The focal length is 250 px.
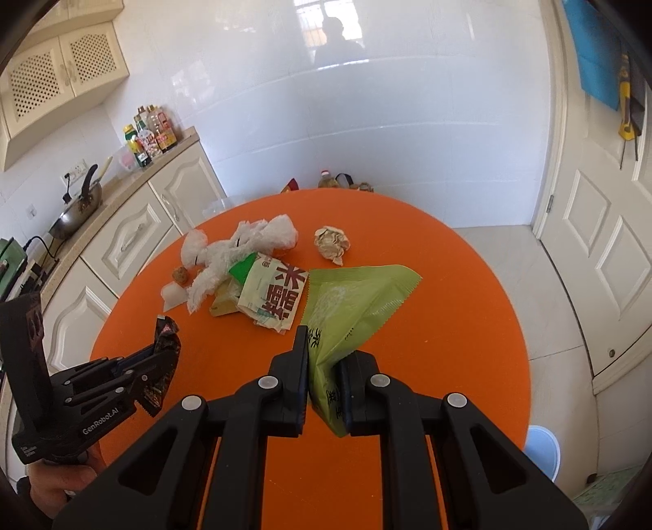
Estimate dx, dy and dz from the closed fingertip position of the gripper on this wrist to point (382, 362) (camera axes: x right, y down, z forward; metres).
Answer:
(0.047, 0.035, 0.051)

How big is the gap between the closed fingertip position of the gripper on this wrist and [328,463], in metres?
0.098

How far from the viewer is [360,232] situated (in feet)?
0.957

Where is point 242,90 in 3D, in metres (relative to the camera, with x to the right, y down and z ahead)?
(-0.328, -0.754, 0.827)

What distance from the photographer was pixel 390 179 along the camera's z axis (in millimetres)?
1070

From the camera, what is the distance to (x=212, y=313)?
252 mm

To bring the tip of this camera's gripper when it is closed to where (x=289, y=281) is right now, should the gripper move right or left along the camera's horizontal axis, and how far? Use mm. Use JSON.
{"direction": "left", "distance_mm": 31}

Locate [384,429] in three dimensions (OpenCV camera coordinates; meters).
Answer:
(0.019, 0.048, 0.062)

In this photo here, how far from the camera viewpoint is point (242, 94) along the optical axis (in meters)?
0.842

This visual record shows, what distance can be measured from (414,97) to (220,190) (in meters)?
1.025

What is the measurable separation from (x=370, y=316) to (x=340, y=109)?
1.022 metres

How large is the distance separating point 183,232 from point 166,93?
2.358 feet

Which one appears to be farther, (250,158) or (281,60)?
(250,158)

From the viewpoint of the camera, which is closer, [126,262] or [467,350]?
[467,350]

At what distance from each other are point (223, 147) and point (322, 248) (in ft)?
3.469

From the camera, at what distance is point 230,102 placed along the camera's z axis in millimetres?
871

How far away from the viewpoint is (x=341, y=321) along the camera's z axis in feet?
0.303

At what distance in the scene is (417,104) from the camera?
2.585ft

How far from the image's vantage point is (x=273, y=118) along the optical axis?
0.920 metres

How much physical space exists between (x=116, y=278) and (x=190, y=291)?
66.4 cm

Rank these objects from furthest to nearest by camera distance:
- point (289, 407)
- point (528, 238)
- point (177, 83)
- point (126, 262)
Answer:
point (528, 238)
point (177, 83)
point (126, 262)
point (289, 407)

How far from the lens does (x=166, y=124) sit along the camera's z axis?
871 mm

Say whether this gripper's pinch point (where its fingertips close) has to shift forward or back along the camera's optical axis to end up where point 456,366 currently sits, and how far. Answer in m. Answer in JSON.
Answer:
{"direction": "forward", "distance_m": 0.030}

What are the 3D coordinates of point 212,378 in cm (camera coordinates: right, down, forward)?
(-9.9, 10.1, 20.0)

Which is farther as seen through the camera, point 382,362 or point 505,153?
point 505,153

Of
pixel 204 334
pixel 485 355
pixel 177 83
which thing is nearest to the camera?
pixel 485 355

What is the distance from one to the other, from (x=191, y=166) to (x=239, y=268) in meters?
1.015
